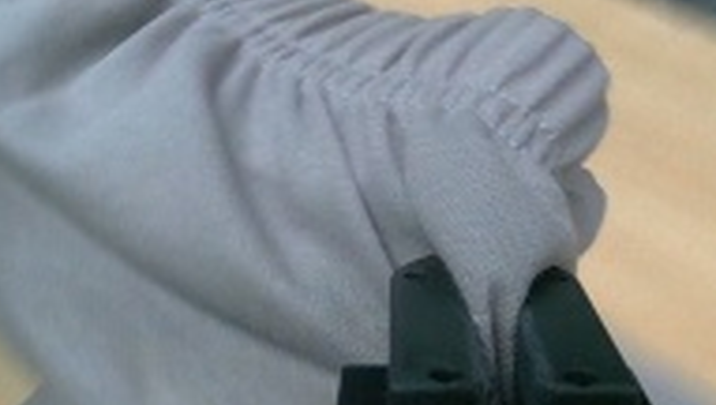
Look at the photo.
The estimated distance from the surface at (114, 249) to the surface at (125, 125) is 2 centimetres.
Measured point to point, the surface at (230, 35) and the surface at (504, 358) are 7 centimetres apart.
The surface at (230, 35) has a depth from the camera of 14 centimetres.
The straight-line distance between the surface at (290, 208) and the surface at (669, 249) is 26 centimetres.
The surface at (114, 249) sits 13 centimetres from the camera.
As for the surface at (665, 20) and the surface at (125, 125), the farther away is the surface at (665, 20).
